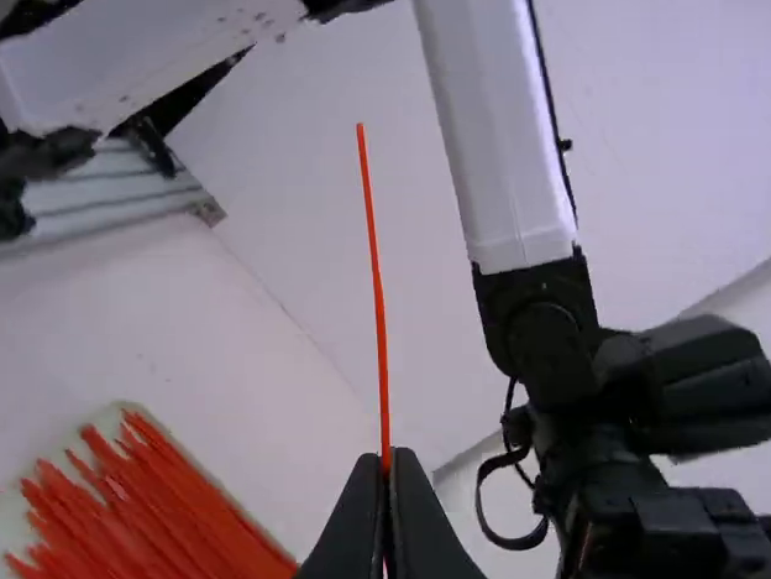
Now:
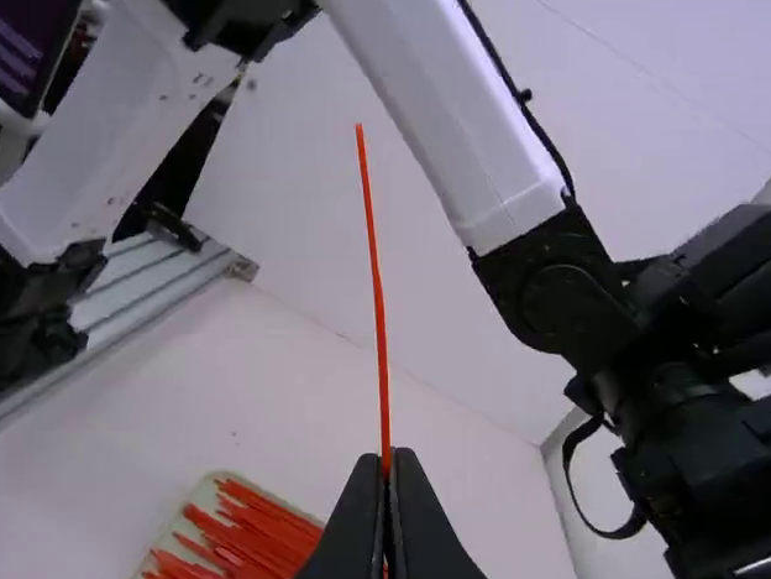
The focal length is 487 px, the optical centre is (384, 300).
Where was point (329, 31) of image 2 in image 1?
[375, 18]
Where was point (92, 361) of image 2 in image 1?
[33, 250]
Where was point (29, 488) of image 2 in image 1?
out of view
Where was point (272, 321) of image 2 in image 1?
[222, 272]
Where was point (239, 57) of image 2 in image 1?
[306, 10]
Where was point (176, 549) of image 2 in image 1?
[63, 465]
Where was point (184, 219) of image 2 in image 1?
[166, 142]
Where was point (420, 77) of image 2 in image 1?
[482, 100]
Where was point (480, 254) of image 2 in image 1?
moved
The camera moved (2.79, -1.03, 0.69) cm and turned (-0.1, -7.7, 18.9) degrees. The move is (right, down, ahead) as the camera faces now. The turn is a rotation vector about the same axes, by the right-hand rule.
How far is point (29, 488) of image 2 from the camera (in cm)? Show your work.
In image 1: out of view, so can't triangulate
Depth ~ 38.1 cm
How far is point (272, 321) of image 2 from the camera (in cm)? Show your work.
In image 1: (222, 272)
Lens distortion: small
With the camera's turn undone = (222, 272) rotated by (0.1, 7.7, -18.9) degrees = (290, 314)
Disparity in x = 290 - 272 = 18 px
Pixels from centre = 290 - 384 = -94 px
Depth = (focal length * move right - pixels from centre * move ahead) / disparity = (487 * 2.79 - (-94) * 0.69) / 18 = (1358.73 - (-64.86)) / 18 = 1423.59 / 18 = 79.1 cm
